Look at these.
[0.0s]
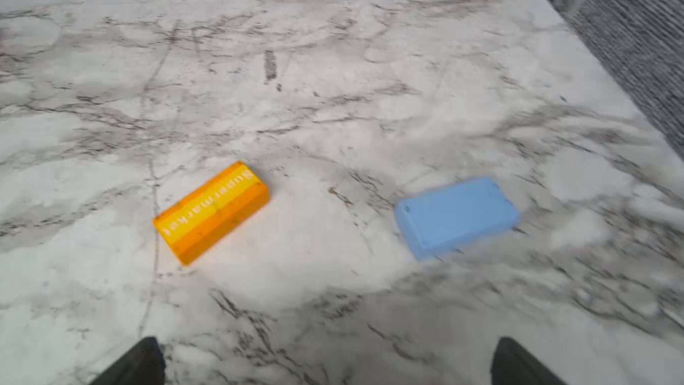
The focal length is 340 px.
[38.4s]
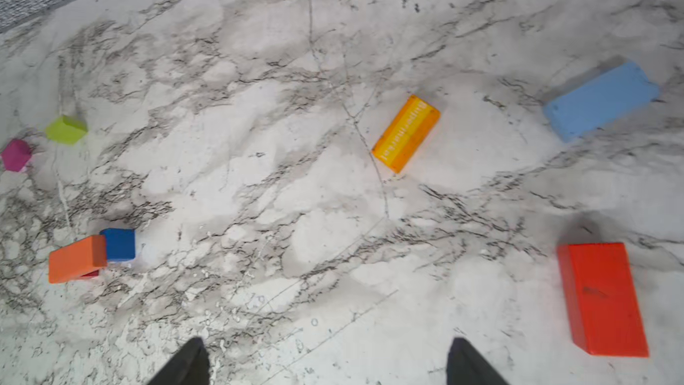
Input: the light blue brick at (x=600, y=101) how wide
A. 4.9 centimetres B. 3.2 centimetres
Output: B
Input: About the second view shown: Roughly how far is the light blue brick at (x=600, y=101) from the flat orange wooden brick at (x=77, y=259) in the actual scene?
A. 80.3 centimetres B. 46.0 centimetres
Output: B
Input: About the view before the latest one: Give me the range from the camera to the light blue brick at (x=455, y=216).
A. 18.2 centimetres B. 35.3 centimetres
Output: A
